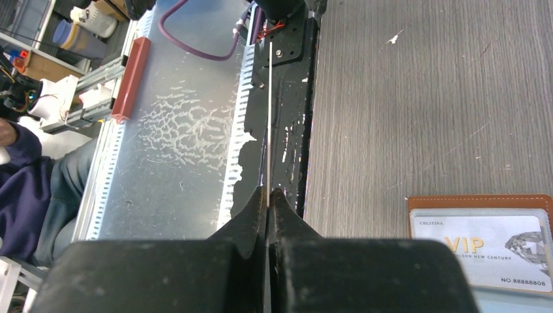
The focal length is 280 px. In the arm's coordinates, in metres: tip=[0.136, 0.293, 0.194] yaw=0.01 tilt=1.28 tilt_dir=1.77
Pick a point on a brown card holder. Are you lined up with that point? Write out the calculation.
Brown card holder: at (509, 201)
Spot straight below the gripper: (361, 229)
Offset right in the picture ≈ 0.126 m
Offset up in the picture ≈ 0.012 m
Picture right, in the arm's axes = (cos(yaw), sin(yaw)) = (cos(0.01), sin(0.01)) = (1.000, 0.010)
Picture up, in the arm's axes = (-sin(yaw), cos(yaw)) = (-0.010, 1.000)
Move = offset right * picture right + offset up * picture up = 0.126 * (1.000, 0.010) + 0.012 * (-0.010, 1.000) = (0.126, 0.013) m
Target = tip + move = (0.136, 0.293) + (0.126, 0.013) = (0.262, 0.306) m
Length of the move = sqrt(0.126^2 + 0.013^2) = 0.127 m
Lined up (within 0.02 m)? 0.127 >= 0.02, so no
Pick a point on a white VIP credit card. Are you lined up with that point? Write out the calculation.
White VIP credit card: at (500, 244)
Spot straight below the gripper: (361, 229)
Offset right in the picture ≈ 0.112 m
Offset up in the picture ≈ -0.021 m
Picture right, in the arm's axes = (cos(yaw), sin(yaw)) = (cos(0.01), sin(0.01)) = (1.000, 0.010)
Picture up, in the arm's axes = (-sin(yaw), cos(yaw)) = (-0.010, 1.000)
Move = offset right * picture right + offset up * picture up = 0.112 * (1.000, 0.010) + (-0.021) * (-0.010, 1.000) = (0.112, -0.020) m
Target = tip + move = (0.136, 0.293) + (0.112, -0.020) = (0.248, 0.273) m
Length of the move = sqrt(0.112^2 + (-0.020)^2) = 0.114 m
Lined up (within 0.02 m)? 0.114 >= 0.02, so no
